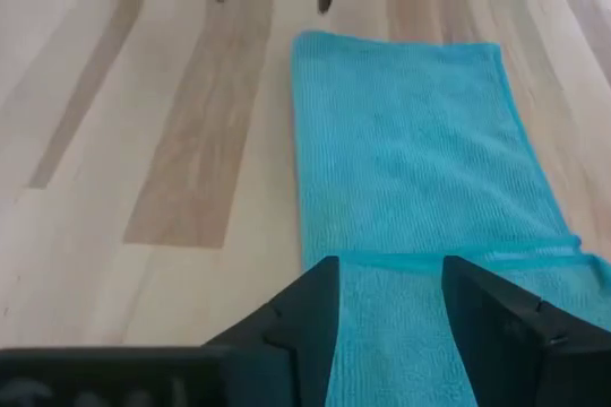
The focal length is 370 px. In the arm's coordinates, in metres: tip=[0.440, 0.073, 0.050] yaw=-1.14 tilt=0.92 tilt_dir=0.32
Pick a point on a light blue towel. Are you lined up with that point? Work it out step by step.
Light blue towel: pixel (424, 187)
Spot straight below the gripper: (359, 322)
Gap right in the image ≈ 0.036 m
Gap up in the image ≈ 0.077 m
Image right, in the arm's axes = (cos(yaw), sin(yaw)) = (cos(-1.14), sin(-1.14)) = (0.418, -0.909)
Image up, in the arm's axes = (-sin(yaw), cos(yaw)) = (0.909, 0.418)
Move = gap right * image right + gap up * image up = 0.036 * (0.418, -0.909) + 0.077 * (0.909, 0.418) = (0.085, -0.001) m
Goal = tip + move = (0.440, 0.073) + (0.085, -0.001) = (0.525, 0.072) m
Length of the move = sqrt(0.085^2 + (-0.001)^2) = 0.085 m
Lined up (within 0.02 m)? 0.085 >= 0.02, so no
